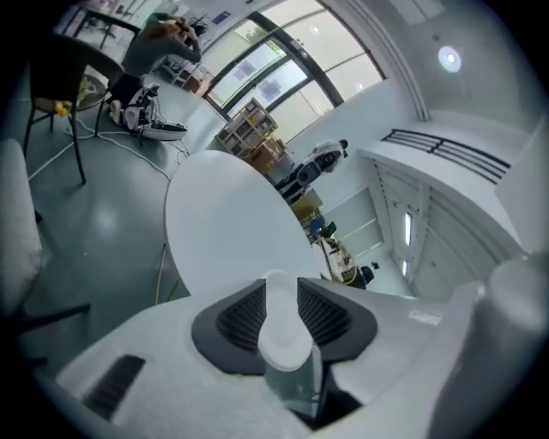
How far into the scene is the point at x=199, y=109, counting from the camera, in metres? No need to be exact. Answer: The camera sees the point at x=199, y=109 at a depth of 2.02m.
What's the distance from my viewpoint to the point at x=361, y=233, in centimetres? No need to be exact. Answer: The point at x=361, y=233 has a depth from the camera of 487cm.
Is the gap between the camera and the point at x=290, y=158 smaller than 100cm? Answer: No
